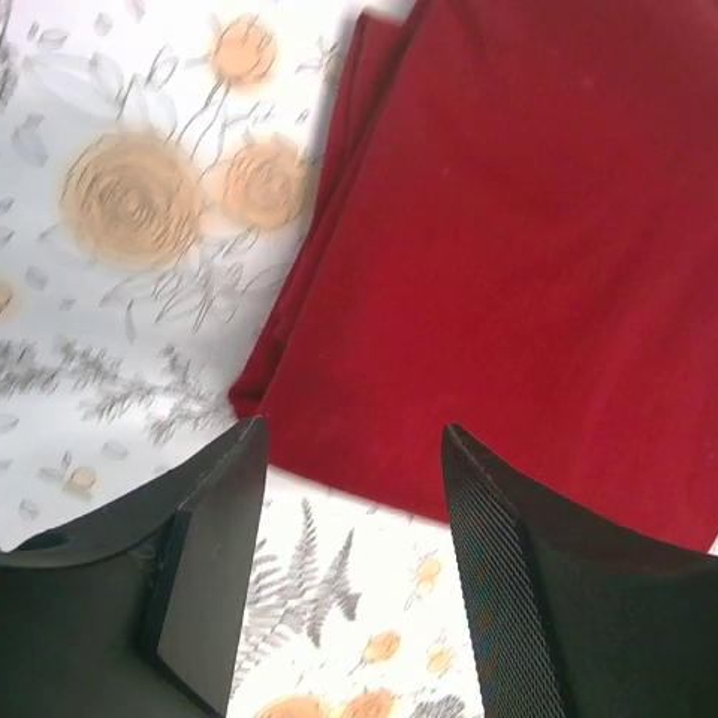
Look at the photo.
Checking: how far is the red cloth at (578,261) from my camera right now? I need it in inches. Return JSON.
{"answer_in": 8.9}

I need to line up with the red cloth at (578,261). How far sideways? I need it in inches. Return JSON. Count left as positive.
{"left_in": -3.4}

